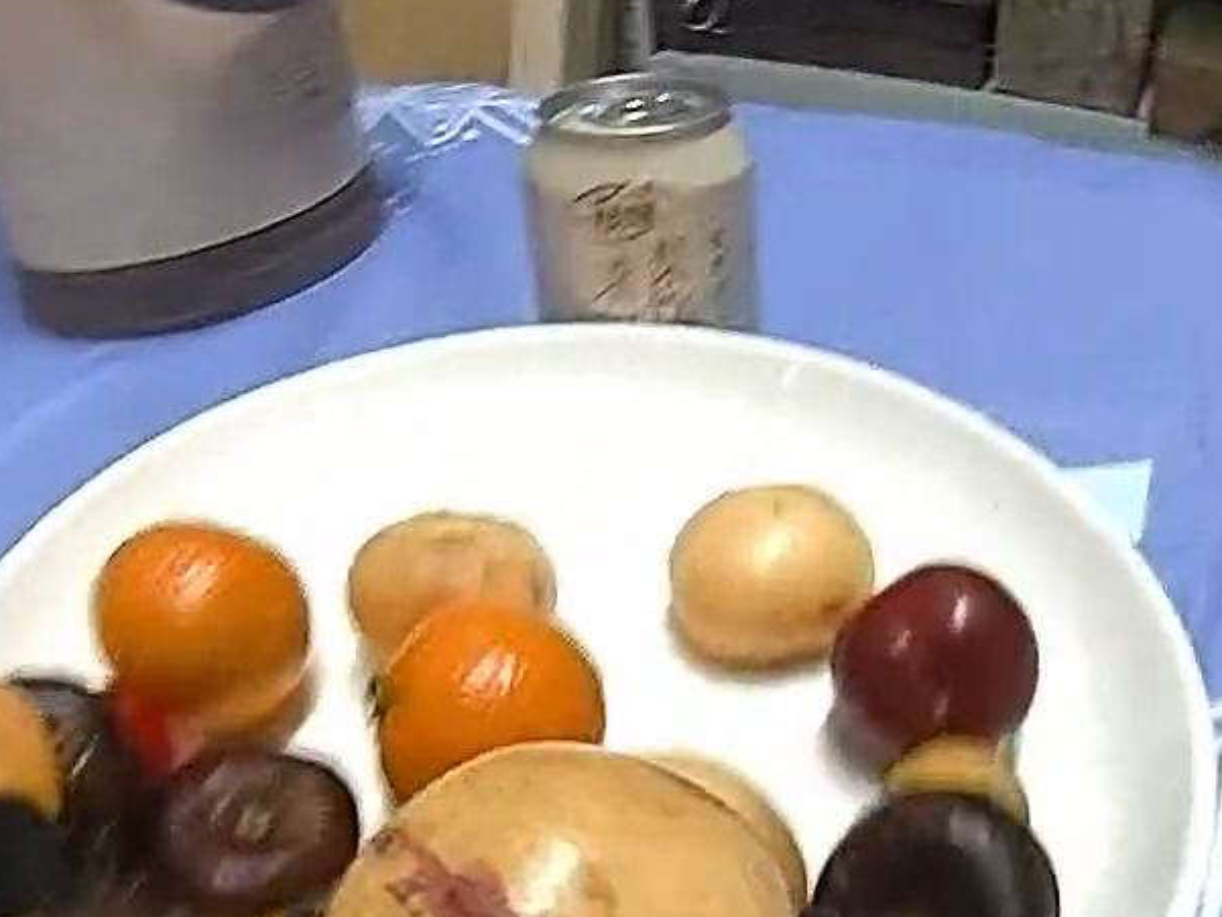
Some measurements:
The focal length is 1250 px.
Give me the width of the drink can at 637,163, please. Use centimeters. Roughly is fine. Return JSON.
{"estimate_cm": 6}
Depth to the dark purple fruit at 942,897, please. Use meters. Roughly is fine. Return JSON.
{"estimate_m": 0.18}
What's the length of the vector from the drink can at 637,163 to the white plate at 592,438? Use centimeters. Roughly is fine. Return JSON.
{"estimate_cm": 7}
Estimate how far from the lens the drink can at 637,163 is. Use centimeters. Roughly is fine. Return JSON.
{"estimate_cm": 31}
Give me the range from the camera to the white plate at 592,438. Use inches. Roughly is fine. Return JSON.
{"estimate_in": 13}
